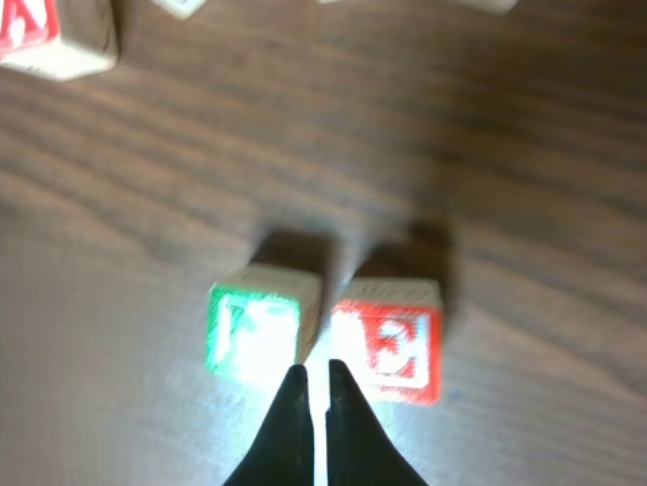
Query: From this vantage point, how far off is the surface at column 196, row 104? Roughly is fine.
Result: About 16 centimeters.
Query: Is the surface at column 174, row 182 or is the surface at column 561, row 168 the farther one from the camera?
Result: It would be the surface at column 174, row 182.
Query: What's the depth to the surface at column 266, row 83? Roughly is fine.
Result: 15 centimeters, roughly.
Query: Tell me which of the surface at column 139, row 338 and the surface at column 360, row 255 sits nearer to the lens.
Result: I'd say the surface at column 360, row 255.
